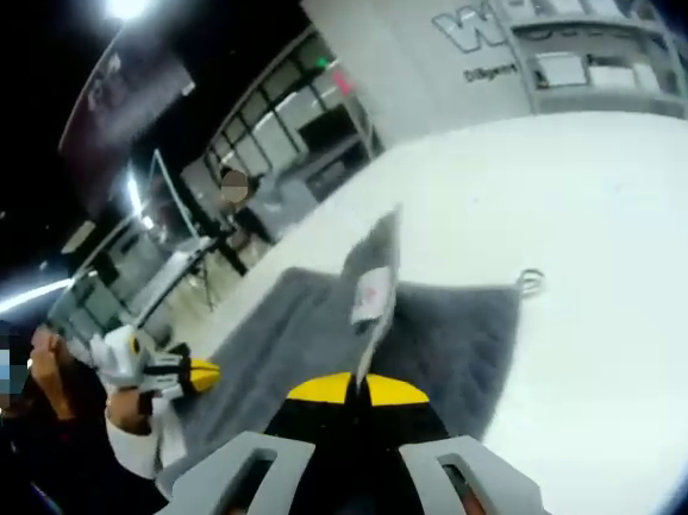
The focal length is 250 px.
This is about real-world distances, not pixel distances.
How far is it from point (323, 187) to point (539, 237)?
2117mm

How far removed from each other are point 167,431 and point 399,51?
2.88 m

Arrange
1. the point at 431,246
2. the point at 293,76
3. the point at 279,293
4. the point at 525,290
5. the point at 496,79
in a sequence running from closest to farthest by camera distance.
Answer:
1. the point at 525,290
2. the point at 431,246
3. the point at 279,293
4. the point at 496,79
5. the point at 293,76

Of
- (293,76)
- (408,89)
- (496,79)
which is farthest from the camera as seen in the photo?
(293,76)

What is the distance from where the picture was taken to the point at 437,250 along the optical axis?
306 mm

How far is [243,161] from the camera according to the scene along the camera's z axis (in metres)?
4.67

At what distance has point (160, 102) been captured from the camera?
34.6cm

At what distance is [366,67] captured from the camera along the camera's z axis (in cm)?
204.4

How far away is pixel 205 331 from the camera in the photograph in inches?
17.76

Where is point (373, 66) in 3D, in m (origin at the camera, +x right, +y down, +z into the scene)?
(0.281, -1.952, 2.013)

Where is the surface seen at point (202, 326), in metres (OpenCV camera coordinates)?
(-0.312, 0.151, 0.480)

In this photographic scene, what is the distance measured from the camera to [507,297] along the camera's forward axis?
191mm

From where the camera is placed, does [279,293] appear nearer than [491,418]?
No

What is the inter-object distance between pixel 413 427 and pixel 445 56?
8.755 ft

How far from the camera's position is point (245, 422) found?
21.8 centimetres

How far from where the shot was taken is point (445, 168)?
51.9 centimetres

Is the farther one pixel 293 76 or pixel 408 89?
pixel 293 76

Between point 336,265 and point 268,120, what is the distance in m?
4.32

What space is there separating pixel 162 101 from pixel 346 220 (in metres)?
0.50

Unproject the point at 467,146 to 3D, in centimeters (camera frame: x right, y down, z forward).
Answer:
(32.9, -29.9, 57.4)

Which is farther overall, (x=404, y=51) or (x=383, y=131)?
(x=383, y=131)

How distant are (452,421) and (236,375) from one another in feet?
0.90

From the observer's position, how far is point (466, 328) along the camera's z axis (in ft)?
0.63
